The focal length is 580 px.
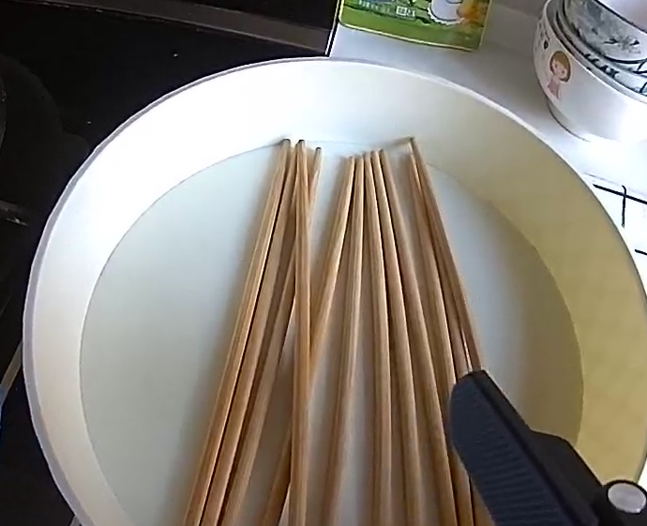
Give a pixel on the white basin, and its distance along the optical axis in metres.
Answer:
(76,262), 0.240 metres

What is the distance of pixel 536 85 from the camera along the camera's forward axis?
454mm

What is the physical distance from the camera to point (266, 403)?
0.252 meters

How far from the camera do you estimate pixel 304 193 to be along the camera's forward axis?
31.0cm

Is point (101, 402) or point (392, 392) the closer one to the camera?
point (101, 402)

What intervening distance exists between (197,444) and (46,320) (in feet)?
0.278

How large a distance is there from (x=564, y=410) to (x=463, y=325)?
0.073 meters

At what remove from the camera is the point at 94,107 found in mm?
358

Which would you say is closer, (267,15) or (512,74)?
(267,15)

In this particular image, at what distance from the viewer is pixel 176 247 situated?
287 mm

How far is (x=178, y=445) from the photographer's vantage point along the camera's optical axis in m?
0.236

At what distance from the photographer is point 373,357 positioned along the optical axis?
0.276m

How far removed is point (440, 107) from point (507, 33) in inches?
8.12

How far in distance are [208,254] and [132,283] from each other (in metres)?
0.042

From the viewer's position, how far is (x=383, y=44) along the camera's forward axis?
446mm

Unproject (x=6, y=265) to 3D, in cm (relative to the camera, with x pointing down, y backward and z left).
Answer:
(0.4, -25.6, 15.7)

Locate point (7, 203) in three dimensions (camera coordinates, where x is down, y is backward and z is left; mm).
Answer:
(-27, -244, 150)

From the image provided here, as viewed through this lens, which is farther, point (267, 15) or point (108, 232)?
point (267, 15)
